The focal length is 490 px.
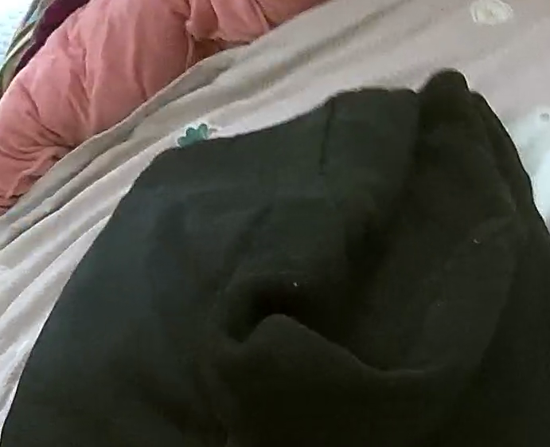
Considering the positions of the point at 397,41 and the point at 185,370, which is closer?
the point at 185,370

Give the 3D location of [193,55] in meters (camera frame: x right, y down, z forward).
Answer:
(-0.096, -0.202, 0.554)

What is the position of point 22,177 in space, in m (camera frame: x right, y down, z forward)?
(-0.336, -0.073, 0.594)

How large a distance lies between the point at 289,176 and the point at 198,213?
36 mm

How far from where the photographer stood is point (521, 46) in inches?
11.04

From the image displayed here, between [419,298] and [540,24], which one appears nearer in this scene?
[419,298]

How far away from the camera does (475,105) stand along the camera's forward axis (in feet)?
0.659

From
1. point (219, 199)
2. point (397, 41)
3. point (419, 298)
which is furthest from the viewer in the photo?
point (397, 41)

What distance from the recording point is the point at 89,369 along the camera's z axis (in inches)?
5.54

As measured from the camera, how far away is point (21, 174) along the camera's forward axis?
1.942ft

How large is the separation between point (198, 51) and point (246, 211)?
0.445 metres

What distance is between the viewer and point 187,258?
6.18 inches

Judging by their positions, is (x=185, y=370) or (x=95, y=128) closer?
(x=185, y=370)

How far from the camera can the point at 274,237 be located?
140mm

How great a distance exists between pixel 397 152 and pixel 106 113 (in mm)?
483

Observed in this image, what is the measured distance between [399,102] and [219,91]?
12.96 inches

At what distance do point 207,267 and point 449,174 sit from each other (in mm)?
80

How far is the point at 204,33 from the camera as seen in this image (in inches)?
20.77

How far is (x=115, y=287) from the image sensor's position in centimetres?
17.1

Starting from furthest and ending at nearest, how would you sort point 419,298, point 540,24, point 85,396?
1. point 540,24
2. point 85,396
3. point 419,298

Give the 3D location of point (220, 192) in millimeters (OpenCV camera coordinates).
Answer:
(-21, -12, 192)

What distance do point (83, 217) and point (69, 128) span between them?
19.6 centimetres

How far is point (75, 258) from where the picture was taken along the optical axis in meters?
0.391
